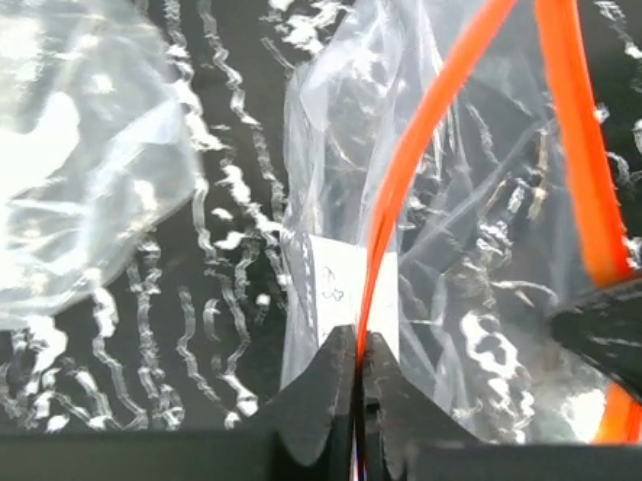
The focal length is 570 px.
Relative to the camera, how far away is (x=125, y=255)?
1.349 ft

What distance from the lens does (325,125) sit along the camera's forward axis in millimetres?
384

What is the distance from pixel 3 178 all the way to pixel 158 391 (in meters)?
0.184

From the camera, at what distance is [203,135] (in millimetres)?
416

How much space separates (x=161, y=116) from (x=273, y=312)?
0.139 meters

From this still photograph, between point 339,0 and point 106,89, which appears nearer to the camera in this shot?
point 339,0

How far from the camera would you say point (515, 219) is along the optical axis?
334mm

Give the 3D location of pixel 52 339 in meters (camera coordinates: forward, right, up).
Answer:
(0.426, -0.196, -0.073)

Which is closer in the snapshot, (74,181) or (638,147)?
(638,147)

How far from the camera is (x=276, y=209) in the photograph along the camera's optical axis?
1.272 ft

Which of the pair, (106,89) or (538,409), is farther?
(106,89)

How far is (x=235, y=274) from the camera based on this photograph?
389 mm

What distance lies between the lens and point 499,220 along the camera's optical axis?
1.106 feet

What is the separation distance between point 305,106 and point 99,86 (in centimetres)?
15.4

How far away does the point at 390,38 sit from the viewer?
1.244 ft

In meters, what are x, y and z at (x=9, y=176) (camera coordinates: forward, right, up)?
(0.414, -0.216, 0.044)

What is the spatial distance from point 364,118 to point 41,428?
31.9cm

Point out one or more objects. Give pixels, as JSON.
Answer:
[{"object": "zipper", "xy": [563, 109]}]
